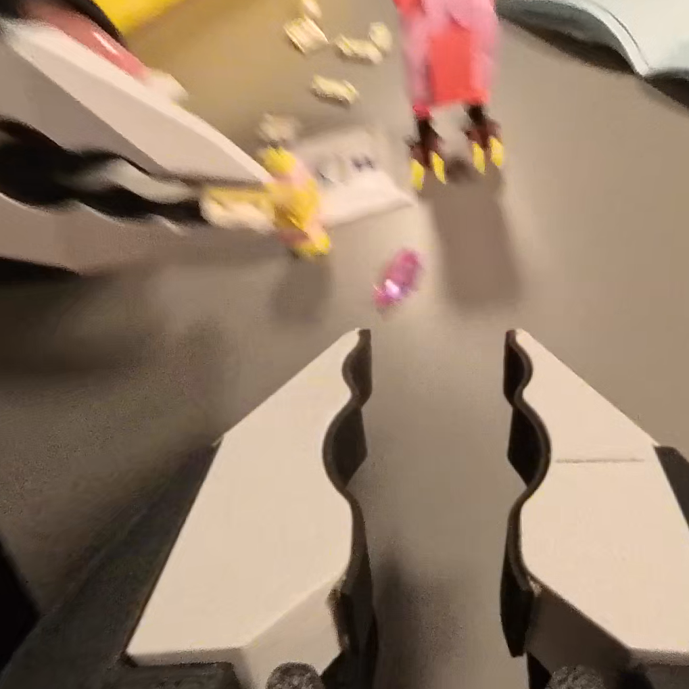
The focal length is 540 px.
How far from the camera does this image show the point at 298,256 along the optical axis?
0.792 ft

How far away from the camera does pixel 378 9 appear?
34.1cm

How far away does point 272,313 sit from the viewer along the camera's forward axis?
0.228 meters

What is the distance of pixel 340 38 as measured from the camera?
333mm

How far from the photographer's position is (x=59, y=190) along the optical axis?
182mm

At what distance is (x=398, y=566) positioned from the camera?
0.158 m

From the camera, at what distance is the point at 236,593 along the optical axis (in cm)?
7.1
